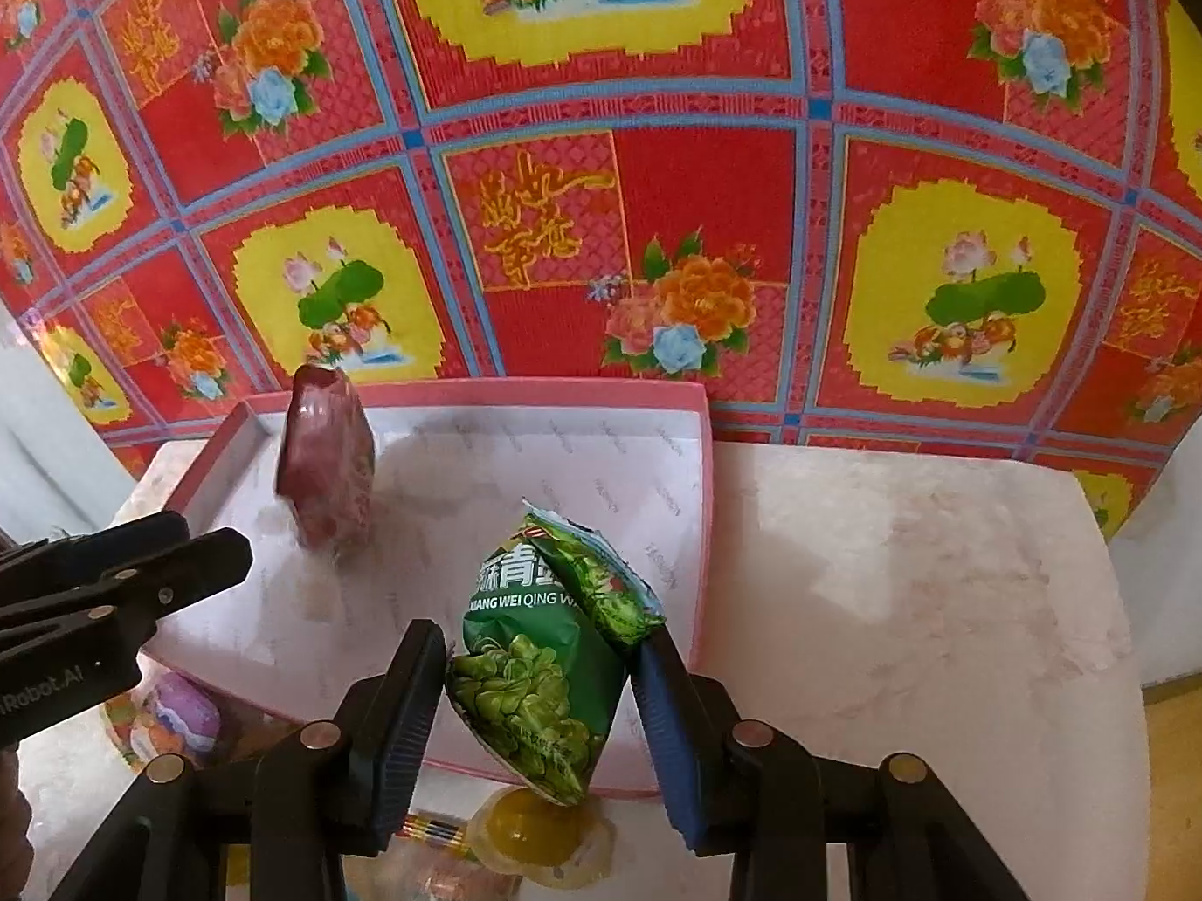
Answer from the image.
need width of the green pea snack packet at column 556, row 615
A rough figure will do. 0.04 m wide.
